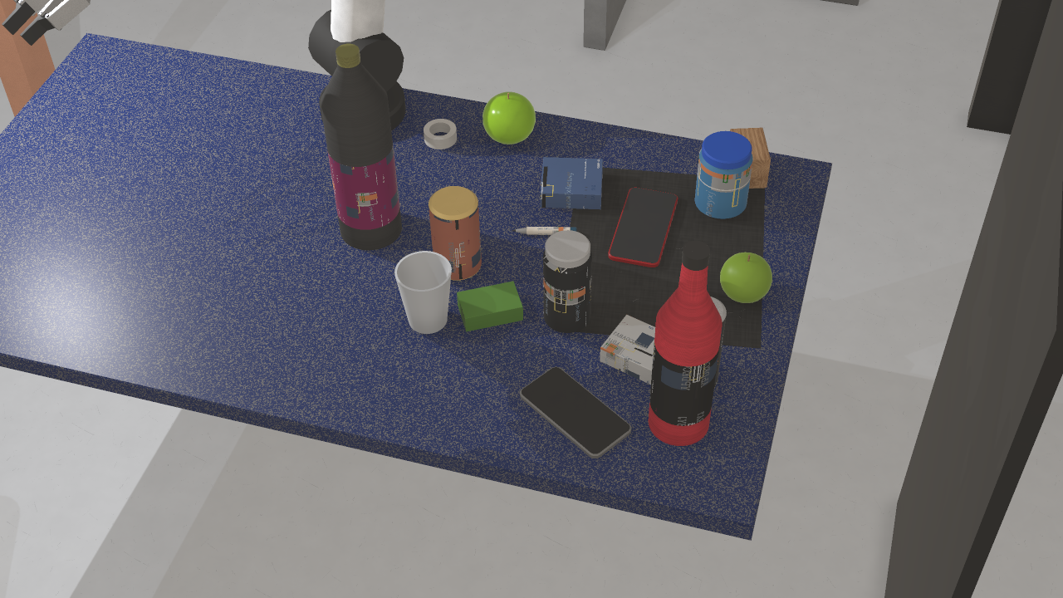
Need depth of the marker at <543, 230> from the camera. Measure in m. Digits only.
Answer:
1.96
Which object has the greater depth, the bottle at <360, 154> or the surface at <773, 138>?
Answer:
surface at <773, 138>
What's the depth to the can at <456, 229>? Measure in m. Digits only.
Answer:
1.83
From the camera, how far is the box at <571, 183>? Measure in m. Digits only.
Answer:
2.00
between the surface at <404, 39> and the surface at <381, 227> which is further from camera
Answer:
surface at <404, 39>
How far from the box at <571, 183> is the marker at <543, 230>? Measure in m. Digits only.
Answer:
0.09
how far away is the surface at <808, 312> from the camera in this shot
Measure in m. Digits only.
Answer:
2.94
